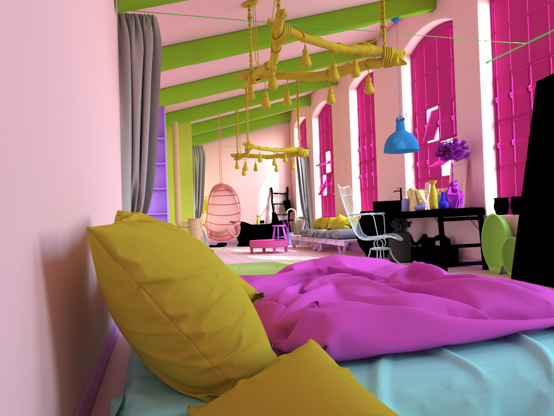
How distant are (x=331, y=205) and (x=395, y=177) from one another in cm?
391

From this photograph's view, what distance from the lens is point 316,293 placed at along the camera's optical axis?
89.5 inches

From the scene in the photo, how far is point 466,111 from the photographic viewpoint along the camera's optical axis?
663 cm

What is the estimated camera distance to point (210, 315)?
144 cm

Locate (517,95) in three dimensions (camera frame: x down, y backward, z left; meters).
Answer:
(-1.47, -5.98, -3.00)

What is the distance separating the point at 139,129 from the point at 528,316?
141 inches

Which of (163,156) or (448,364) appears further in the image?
(163,156)

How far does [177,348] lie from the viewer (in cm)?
141

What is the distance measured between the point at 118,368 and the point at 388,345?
1515 millimetres

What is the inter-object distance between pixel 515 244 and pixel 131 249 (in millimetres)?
5049

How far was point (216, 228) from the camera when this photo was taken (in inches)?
576

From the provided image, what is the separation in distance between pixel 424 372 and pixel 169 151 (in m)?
10.2

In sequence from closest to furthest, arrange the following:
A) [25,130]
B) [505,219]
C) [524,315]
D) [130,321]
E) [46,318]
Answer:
[25,130] → [46,318] → [130,321] → [524,315] → [505,219]

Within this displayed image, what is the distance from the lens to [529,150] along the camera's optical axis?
533 cm

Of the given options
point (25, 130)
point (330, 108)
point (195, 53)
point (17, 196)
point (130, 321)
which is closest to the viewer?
point (17, 196)

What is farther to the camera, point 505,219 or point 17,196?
point 505,219

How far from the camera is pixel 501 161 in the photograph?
6.29 metres

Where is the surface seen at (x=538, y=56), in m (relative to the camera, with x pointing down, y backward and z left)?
(-1.84, -5.63, -3.07)

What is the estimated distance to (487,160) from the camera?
632cm

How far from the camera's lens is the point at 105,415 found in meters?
1.92

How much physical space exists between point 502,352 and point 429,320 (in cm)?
31

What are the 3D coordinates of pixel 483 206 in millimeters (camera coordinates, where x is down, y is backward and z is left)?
(-91, -6327, -2729)

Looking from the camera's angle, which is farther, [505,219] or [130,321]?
[505,219]
